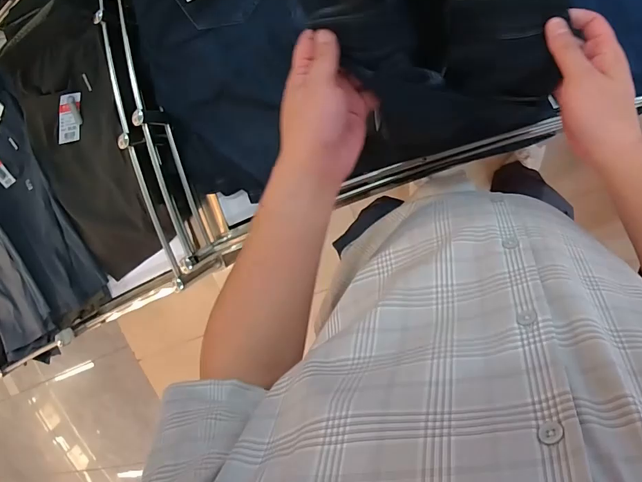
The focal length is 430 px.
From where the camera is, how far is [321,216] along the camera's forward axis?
367mm

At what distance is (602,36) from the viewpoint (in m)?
0.267

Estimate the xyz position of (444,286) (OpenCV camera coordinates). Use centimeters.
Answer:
(8.4, 3.2, 28.4)

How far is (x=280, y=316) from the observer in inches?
14.37

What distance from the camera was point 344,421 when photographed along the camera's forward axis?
0.665 ft

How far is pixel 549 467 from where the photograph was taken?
0.142m

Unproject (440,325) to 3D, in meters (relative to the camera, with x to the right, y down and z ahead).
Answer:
(0.074, 0.053, 0.255)

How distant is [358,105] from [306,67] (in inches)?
2.52

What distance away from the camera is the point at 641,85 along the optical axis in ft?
1.579

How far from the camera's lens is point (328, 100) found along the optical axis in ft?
1.082

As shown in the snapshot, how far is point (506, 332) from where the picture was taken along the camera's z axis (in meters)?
0.223

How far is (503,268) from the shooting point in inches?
10.76

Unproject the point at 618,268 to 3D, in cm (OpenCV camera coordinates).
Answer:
(21.2, 2.0, 25.2)

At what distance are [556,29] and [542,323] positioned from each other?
0.785 feet
